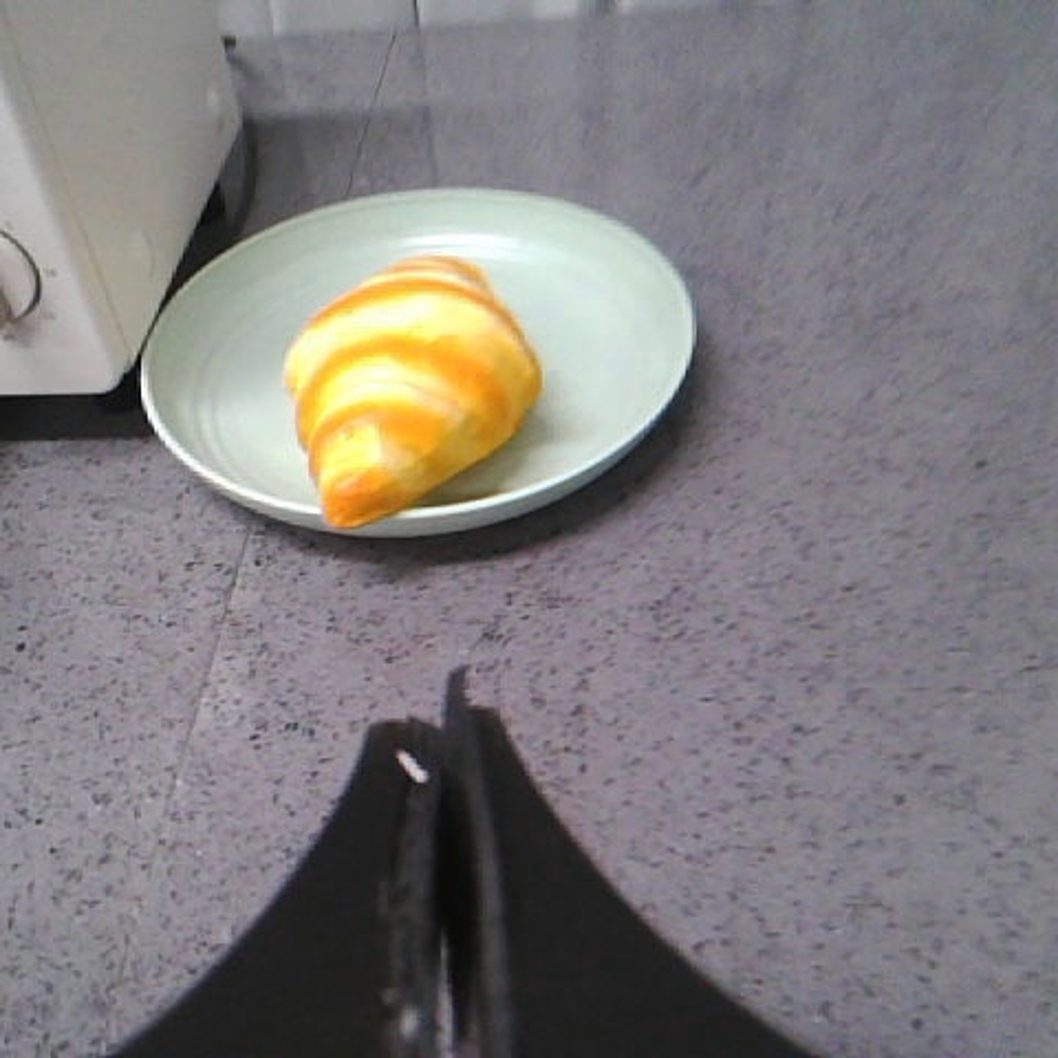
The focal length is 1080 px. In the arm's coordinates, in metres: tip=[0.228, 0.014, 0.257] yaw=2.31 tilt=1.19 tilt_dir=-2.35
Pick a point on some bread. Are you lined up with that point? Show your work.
Bread: at (415, 373)
Spot straight below the gripper: below the image
Error right in the image ≈ -0.015 m
Error up in the image ≈ 0.197 m
Image right, in the arm's axes = (cos(yaw), sin(yaw)) = (cos(2.31), sin(2.31)) = (-0.674, 0.739)
Image up, in the arm's axes = (-sin(yaw), cos(yaw)) = (-0.739, -0.674)
Move = error right × image right + error up × image up = -0.015 × (-0.674, 0.739) + 0.197 × (-0.739, -0.674) = (-0.135, -0.144) m
Target = tip + move = (0.228, 0.014) + (-0.135, -0.144) = (0.093, -0.130) m
Length of the move = √((-0.135)² + (-0.144)²) = 0.197 m
Lined up (within 0.02 m)? 0.197 ≥ 0.02, so no
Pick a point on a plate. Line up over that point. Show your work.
Plate: at (602, 307)
Spot straight below the gripper: below the image
Error right in the image ≈ 0.050 m
Error up in the image ≈ 0.289 m
Image right, in the arm's axes = (cos(yaw), sin(yaw)) = (cos(2.31), sin(2.31)) = (-0.674, 0.739)
Image up, in the arm's axes = (-sin(yaw), cos(yaw)) = (-0.739, -0.674)
Move = error right × image right + error up × image up = 0.050 × (-0.674, 0.739) + 0.289 × (-0.739, -0.674) = (-0.247, -0.158) m
Target = tip + move = (0.228, 0.014) + (-0.247, -0.158) = (-0.019, -0.144) m
Length of the move = √((-0.247)² + (-0.158)²) = 0.293 m
Lined up already (within 0.02 m)? 0.293 ≥ 0.02, so no
